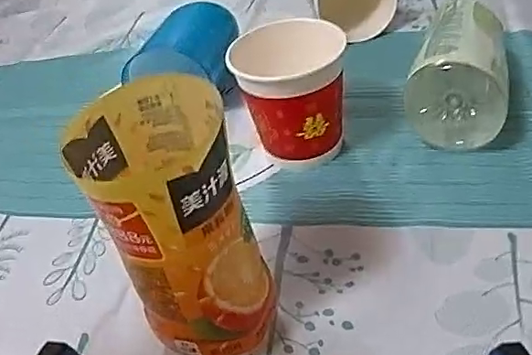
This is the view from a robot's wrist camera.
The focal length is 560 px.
- If the red paper cup at (288, 65) stays put and the orange juice bottle-shaped cup at (145, 152) is nudged so they touch, which way is the orange juice bottle-shaped cup at (145, 152) nudged, right or left, as the camera sees it?
A: right B: left
- A
- Would pushing the red paper cup at (288, 65) toward the blue cup at (191, 40) send it rightward in this image?
A: no B: yes
- A
- Flicking between left and right images of a stereo camera here, which would appear to jump more: the blue cup at (191, 40) or the orange juice bottle-shaped cup at (145, 152)?
A: the blue cup B: the orange juice bottle-shaped cup
- B
